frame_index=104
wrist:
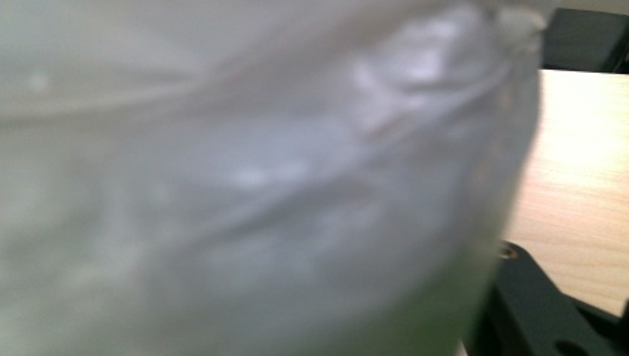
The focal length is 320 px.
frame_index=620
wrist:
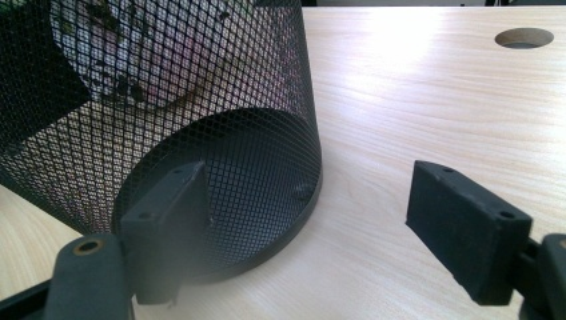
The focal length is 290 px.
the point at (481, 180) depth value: 0.206 metres
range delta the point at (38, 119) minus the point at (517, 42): -0.201 metres
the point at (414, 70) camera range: 0.321 metres
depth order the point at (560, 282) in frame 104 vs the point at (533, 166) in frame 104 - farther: the point at (533, 166) in frame 104
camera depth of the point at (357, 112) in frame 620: 0.294 metres
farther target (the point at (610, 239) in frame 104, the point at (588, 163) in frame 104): the point at (588, 163) in frame 104
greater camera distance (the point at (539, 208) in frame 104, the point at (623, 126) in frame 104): the point at (623, 126) in frame 104
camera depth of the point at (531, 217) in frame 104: 0.230 metres
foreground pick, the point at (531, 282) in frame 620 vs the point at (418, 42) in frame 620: the point at (531, 282) in frame 620
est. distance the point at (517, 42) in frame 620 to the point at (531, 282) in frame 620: 0.379 metres
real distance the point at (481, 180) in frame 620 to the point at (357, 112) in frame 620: 0.127 metres
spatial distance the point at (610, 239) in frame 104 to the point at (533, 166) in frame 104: 0.074 metres
